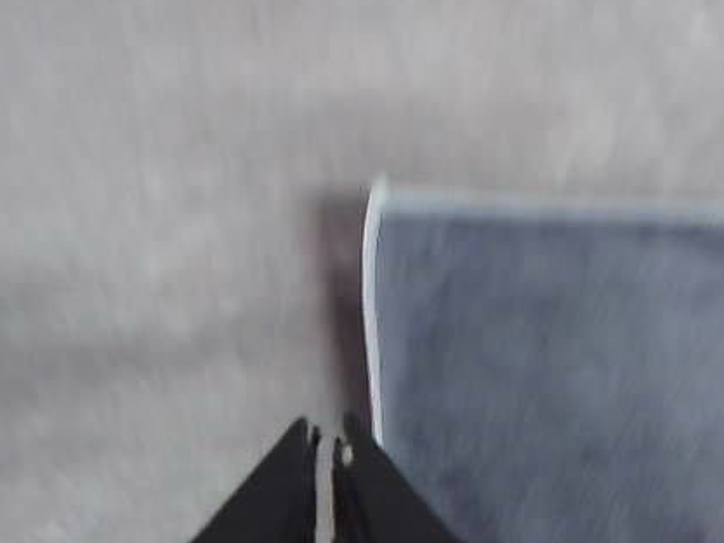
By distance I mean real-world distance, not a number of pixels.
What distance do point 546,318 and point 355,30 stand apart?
15.4 cm

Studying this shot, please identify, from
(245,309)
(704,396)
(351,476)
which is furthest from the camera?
(704,396)

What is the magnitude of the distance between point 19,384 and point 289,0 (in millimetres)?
201

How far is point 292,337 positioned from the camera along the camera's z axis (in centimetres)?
29.1

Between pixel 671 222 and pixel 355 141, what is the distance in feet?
0.540

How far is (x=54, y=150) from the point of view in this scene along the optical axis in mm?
281

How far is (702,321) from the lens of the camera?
14.68 inches

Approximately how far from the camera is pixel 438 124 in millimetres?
356

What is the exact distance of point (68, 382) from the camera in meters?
0.255

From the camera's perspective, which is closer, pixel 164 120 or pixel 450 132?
pixel 164 120

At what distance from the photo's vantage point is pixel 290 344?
11.41 inches

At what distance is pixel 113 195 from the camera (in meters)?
0.284

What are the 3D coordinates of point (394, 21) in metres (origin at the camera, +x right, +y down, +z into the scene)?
(0.015, -0.117, 0.368)

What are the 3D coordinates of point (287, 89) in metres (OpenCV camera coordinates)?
(-0.032, -0.077, 0.330)

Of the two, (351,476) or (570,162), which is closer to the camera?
(351,476)

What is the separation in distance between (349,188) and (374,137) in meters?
0.029

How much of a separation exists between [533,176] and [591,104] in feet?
0.205

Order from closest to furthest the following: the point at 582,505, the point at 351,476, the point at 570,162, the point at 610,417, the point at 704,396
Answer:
the point at 351,476, the point at 582,505, the point at 610,417, the point at 704,396, the point at 570,162

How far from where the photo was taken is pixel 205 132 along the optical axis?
308 millimetres

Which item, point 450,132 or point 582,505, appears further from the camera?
point 450,132

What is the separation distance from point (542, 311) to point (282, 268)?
11.6cm

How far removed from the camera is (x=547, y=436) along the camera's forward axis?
0.317 m

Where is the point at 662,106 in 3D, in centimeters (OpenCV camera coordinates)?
(15.7, -8.7, 42.1)
